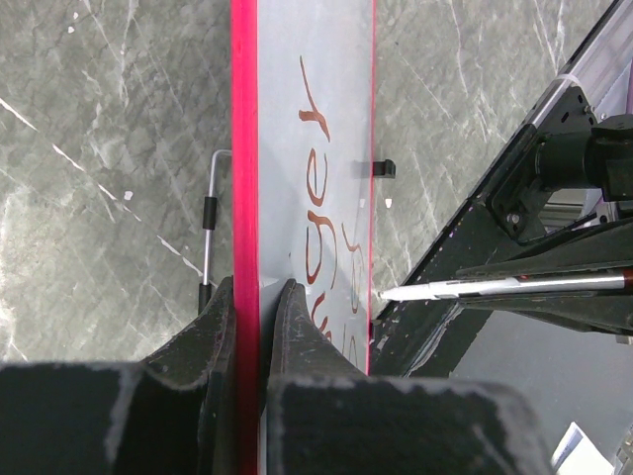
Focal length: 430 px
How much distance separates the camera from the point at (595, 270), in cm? The point at (595, 270) sits about 22.4 cm away.
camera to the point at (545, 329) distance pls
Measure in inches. It's roughly 22.4 in from the lens.
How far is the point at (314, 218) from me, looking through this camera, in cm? 17.7 cm or so.
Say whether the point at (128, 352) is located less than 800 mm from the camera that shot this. yes
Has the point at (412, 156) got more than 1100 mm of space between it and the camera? no
